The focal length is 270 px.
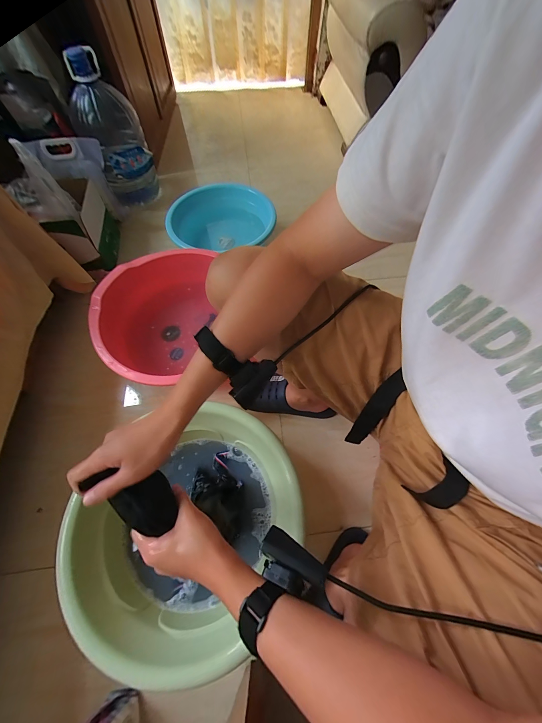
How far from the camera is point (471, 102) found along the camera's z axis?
15.7 cm

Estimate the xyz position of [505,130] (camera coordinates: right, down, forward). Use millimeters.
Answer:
(134, -132, 155)

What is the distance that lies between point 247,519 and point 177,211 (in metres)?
1.07

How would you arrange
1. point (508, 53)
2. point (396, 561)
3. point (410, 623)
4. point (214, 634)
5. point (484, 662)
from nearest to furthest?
point (508, 53) → point (484, 662) → point (410, 623) → point (396, 561) → point (214, 634)

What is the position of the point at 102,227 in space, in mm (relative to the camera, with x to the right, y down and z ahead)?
(-690, -548, 1108)

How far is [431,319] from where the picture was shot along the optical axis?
23.8cm

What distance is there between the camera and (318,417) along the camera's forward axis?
81.5 cm

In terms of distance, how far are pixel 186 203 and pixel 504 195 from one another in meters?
1.12

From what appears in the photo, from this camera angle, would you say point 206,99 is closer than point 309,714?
No

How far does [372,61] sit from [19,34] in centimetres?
132.0

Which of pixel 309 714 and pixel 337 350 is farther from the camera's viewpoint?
pixel 337 350

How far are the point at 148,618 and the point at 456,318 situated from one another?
73.8cm

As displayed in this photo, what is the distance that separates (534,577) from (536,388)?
8.29 inches

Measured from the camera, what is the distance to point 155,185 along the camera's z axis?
1278mm

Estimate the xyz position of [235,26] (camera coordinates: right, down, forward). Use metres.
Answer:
(-0.220, -2.107, 1.706)

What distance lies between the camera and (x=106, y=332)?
0.74 m

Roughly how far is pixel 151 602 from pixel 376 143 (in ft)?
2.75

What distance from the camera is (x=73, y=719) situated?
1.786 feet

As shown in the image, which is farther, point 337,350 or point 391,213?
point 337,350

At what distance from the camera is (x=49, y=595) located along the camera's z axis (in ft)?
2.09

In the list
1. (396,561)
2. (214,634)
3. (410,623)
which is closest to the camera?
(410,623)

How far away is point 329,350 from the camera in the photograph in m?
0.42

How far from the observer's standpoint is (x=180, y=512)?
13.52 inches
